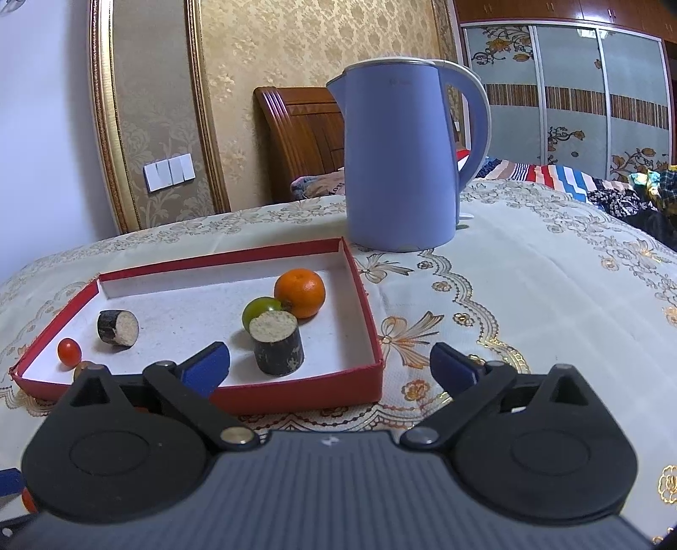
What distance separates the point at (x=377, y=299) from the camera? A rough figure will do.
~29 centimeters.

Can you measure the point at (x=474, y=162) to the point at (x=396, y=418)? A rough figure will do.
~35 centimeters.

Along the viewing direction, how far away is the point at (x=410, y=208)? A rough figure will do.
~36 centimeters.

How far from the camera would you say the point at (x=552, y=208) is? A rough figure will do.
~46 centimeters.

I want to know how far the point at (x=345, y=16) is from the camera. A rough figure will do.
~137 centimeters.

